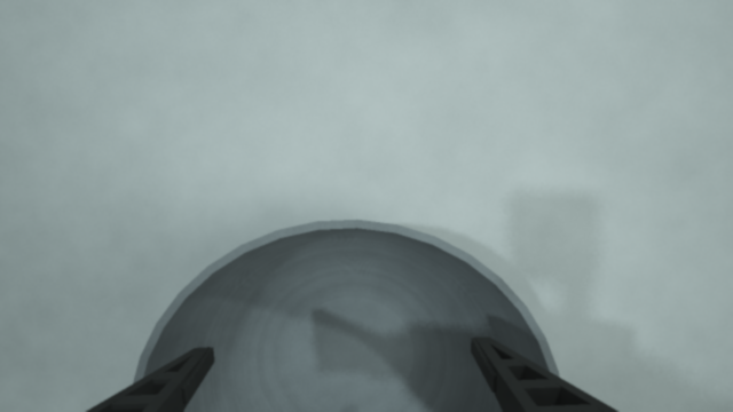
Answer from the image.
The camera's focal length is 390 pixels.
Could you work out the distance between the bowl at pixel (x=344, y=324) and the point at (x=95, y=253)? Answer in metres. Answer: 0.132
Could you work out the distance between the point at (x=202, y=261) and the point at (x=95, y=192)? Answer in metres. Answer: 0.062
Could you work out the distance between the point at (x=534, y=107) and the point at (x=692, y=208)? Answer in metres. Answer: 0.098
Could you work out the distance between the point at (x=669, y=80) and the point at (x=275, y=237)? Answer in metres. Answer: 0.204
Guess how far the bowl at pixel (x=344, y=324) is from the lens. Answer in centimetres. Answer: 20.0
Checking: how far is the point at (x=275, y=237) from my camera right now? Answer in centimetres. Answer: 13.5
